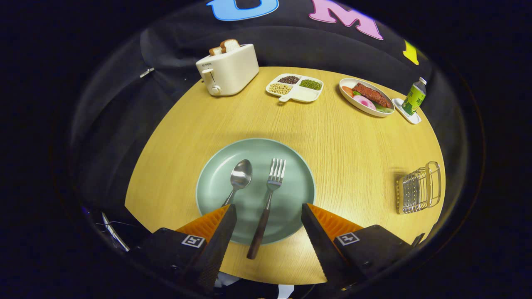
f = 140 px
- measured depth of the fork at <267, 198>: 213 millimetres
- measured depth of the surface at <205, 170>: 236 millimetres
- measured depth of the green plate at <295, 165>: 236 millimetres
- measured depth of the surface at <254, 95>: 381 millimetres
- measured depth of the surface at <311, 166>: 242 millimetres
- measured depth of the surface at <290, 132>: 289 millimetres
